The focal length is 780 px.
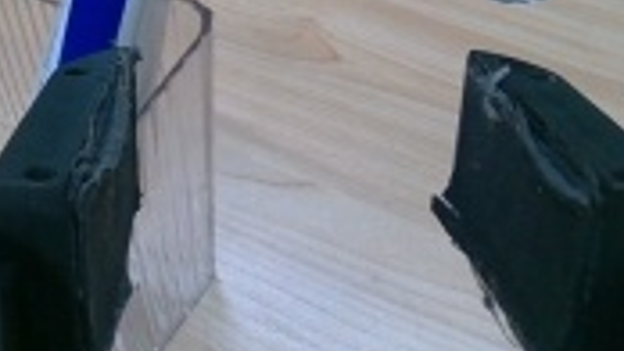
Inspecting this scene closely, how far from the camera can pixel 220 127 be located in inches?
11.91

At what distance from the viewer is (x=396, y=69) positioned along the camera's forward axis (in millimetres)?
322

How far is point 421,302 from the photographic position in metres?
0.265

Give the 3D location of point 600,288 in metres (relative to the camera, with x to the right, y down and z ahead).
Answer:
(0.027, 0.010, 0.079)

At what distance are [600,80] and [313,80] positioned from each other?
0.114 metres

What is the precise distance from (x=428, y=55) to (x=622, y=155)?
0.252 m

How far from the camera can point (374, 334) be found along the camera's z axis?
0.258 m

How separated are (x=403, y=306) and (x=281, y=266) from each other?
0.137 ft

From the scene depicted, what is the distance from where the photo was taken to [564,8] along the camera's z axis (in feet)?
1.133

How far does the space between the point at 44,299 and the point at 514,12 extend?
11.94 inches

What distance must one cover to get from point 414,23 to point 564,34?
0.205 ft

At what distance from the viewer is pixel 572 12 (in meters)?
0.343

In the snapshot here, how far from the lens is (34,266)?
0.237ft

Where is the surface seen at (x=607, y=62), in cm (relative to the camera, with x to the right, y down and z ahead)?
(12.0, -4.7, 32.8)

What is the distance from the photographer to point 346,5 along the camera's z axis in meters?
0.343

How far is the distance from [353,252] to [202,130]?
0.316 feet

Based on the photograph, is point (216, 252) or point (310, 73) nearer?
point (216, 252)

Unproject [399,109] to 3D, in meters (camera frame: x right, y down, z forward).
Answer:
(0.034, -0.027, 0.311)

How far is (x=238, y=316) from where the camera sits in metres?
0.259
